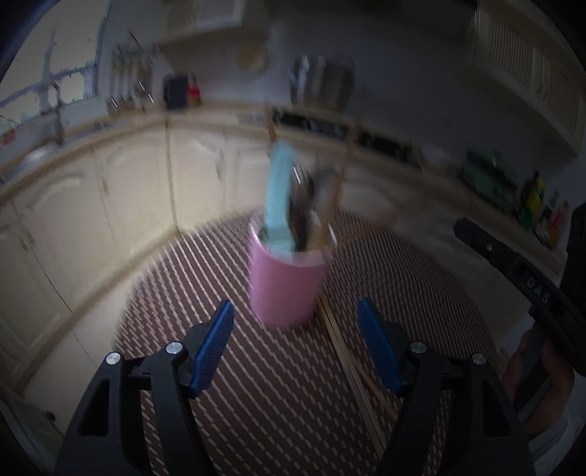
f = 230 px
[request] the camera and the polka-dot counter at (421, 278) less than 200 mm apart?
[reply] No
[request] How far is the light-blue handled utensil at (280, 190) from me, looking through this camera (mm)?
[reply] 224 mm
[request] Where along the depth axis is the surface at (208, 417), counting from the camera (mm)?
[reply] 152 mm
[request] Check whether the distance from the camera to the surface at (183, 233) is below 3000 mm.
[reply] Yes
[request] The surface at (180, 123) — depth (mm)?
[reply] 855 mm
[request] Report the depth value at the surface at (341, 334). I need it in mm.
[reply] 250 mm
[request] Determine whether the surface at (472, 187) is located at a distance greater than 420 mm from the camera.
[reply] Yes
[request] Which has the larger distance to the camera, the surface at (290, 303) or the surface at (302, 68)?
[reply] The surface at (302, 68)
